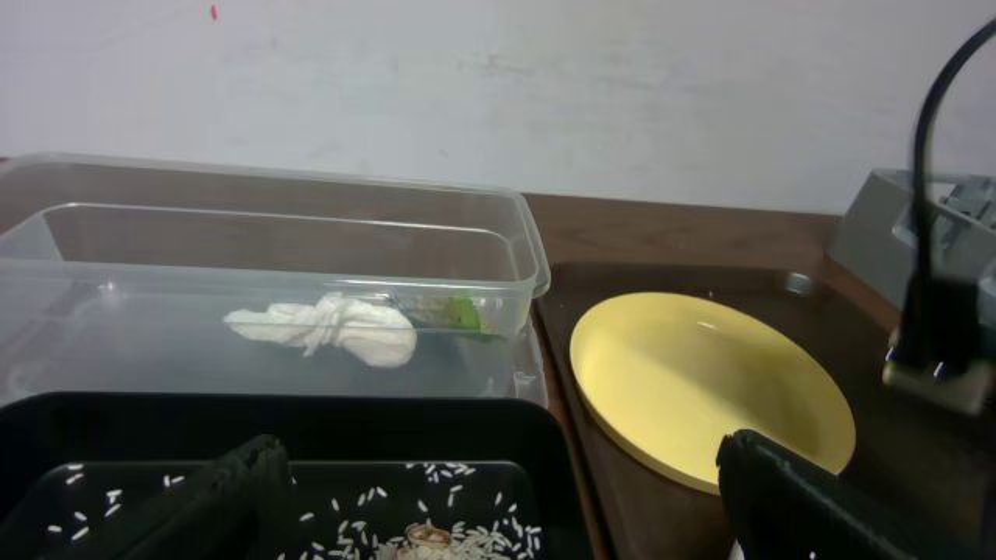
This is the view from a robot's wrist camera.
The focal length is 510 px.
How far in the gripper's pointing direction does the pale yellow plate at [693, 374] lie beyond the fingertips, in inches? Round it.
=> 9 in.
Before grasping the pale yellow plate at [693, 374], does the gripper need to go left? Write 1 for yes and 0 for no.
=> 0
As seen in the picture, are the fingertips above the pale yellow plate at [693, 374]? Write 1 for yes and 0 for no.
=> 0.
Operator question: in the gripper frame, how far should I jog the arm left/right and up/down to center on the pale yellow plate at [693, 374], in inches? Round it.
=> Right: 5 in, down: 6 in.
